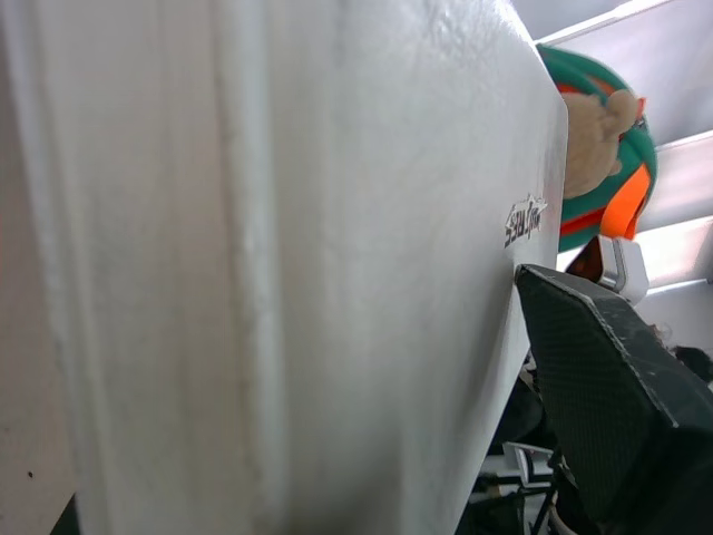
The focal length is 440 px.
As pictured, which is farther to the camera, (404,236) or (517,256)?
(517,256)

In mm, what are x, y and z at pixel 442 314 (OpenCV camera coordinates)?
(14, 8, 75)

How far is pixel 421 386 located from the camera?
0.235ft

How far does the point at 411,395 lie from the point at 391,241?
0.98 inches

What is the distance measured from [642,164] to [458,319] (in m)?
0.346

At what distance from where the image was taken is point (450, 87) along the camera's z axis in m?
0.071

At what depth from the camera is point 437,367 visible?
76 millimetres

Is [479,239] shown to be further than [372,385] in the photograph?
Yes

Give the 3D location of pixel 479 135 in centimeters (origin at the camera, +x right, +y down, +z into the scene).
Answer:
(2.3, -2.5, 8.2)

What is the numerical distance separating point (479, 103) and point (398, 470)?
0.065 metres

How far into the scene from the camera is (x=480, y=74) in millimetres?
79

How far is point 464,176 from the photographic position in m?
0.077

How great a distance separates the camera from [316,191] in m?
0.056

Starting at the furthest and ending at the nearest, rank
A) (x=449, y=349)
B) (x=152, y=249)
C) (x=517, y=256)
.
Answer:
(x=517, y=256)
(x=449, y=349)
(x=152, y=249)

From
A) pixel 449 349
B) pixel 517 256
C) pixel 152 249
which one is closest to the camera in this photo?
pixel 152 249

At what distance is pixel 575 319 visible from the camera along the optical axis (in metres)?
0.075

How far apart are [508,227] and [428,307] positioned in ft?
0.151

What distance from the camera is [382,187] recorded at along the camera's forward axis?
0.205ft

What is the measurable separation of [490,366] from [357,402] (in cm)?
5.2

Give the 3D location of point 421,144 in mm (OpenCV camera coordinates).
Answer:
(10, -19, 65)

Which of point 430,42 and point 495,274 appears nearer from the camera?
point 430,42

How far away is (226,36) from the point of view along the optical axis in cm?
4.8
